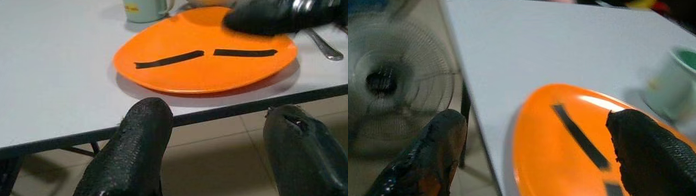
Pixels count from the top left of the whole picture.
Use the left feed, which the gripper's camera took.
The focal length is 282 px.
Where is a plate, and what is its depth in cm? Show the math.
Location: (198, 59)
Endpoints: (113, 59), (293, 43)
Span in the image = sqrt((293 - 113)**2 + (59 - 43)**2) = 181 px
Physical span ~ 23.2 cm
Distance = focal length * physical span / span in the image = 282 * 23.2 / 181 = 36.1 cm
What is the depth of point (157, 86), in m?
0.322
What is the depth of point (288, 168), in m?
0.080
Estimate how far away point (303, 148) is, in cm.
7.1
